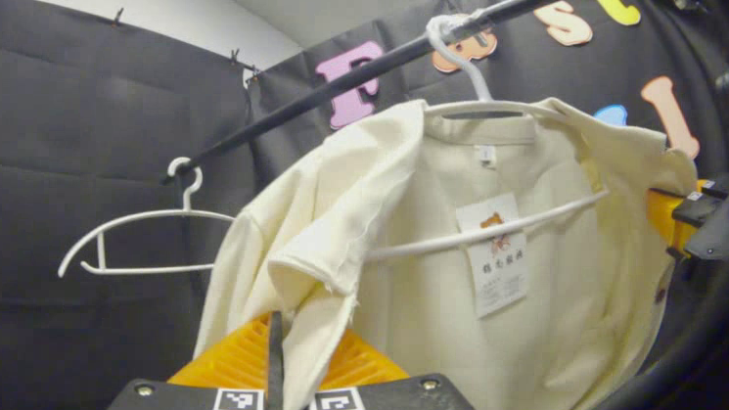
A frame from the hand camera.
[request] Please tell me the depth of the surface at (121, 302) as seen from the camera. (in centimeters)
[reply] Around 61.8 centimeters.
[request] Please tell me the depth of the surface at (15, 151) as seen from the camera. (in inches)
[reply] About 15.1 inches.
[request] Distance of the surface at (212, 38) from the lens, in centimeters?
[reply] Roughly 137.9 centimeters.
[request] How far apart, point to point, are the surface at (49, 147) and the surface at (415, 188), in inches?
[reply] They're about 34.4 inches apart.
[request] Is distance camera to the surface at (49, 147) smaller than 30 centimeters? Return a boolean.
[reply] False
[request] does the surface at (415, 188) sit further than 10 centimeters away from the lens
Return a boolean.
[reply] True
